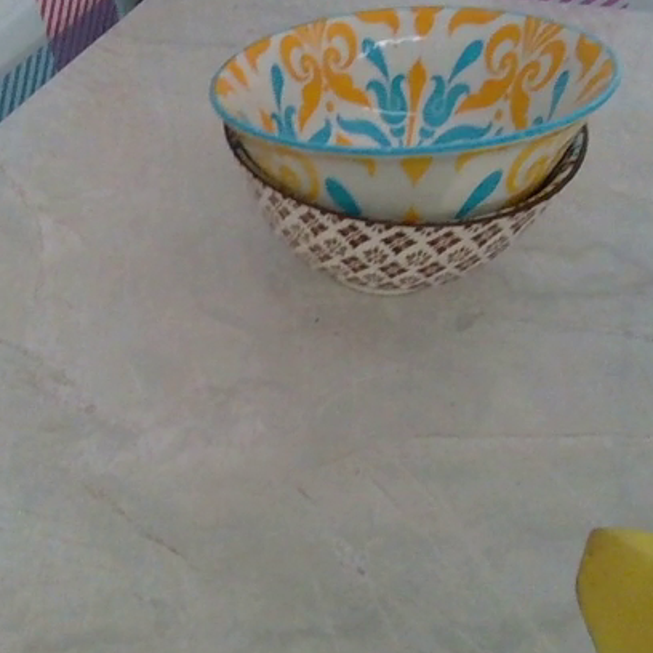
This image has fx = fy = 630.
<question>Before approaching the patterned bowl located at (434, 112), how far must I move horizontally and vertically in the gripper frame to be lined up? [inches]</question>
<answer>Go 2.7 inches right and 1.6 inches up.</answer>
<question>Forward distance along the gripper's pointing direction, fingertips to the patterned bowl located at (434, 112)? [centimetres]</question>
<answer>About 18.7 centimetres.</answer>
